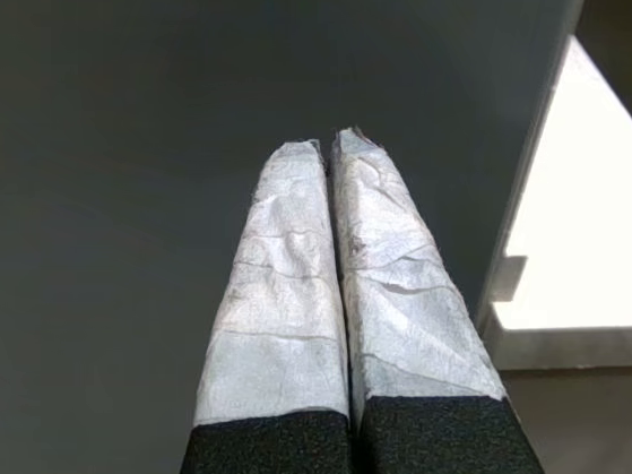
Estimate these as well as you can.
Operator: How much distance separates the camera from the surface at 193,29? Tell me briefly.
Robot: Looks like 20.9 centimetres.
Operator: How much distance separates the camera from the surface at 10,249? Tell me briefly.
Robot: Looks like 26.0 centimetres.
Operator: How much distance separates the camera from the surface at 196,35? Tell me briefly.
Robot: Looks like 21.0 centimetres.
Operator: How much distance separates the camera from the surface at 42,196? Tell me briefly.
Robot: Looks like 24.4 centimetres.
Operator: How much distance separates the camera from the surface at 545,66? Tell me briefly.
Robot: Looks like 24.0 centimetres.
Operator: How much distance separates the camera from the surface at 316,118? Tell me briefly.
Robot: Looks like 23.7 centimetres.
